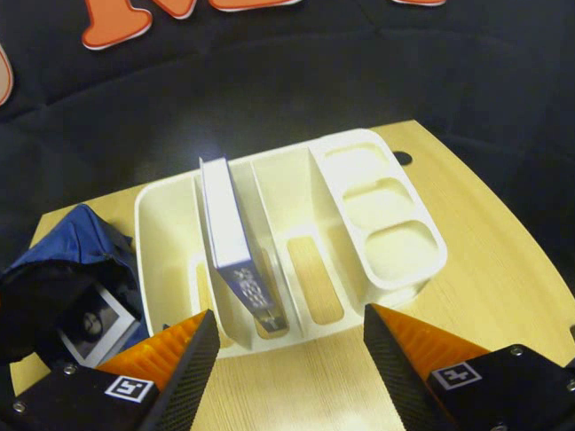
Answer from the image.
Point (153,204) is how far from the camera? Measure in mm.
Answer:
The camera is 367 mm from point (153,204).
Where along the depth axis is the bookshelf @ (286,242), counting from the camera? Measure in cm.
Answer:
The bookshelf @ (286,242) sits about 48.9 cm away.
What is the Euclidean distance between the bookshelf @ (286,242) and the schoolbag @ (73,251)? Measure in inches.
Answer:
Approximately 15.4 in.
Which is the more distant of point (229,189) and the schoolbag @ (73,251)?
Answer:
Looks like the schoolbag @ (73,251).
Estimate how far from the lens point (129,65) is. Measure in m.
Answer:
The camera is 0.351 m from point (129,65).
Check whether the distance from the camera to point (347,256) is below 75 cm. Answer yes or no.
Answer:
Yes.
